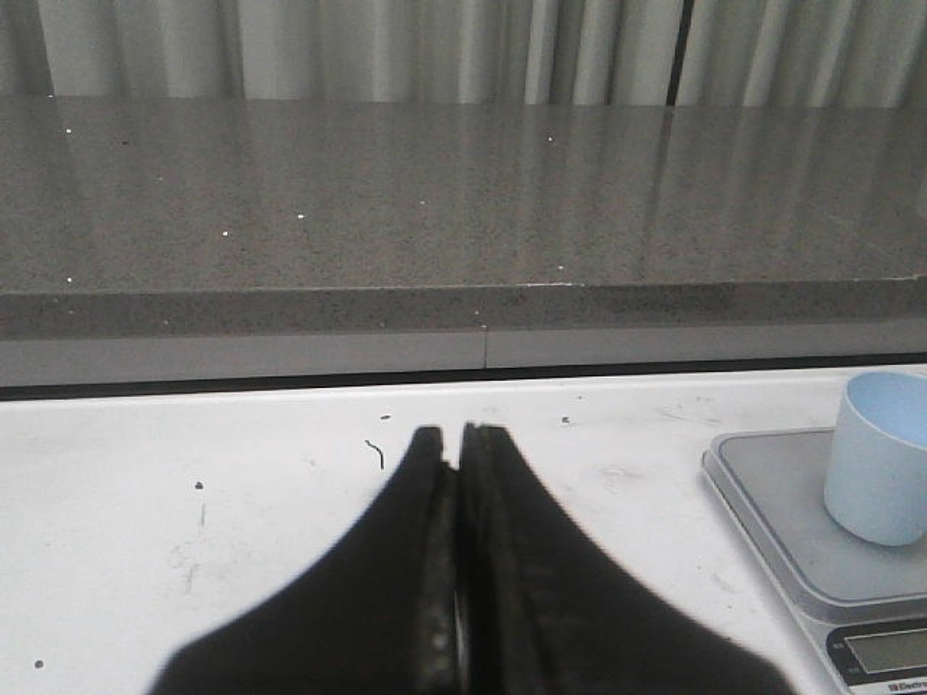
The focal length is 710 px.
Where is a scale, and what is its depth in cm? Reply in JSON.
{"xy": [855, 592], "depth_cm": 39.6}
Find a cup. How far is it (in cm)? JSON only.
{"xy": [877, 471], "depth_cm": 40.4}
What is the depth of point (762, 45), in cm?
115.5
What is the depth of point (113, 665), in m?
0.380
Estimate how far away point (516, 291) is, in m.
0.583
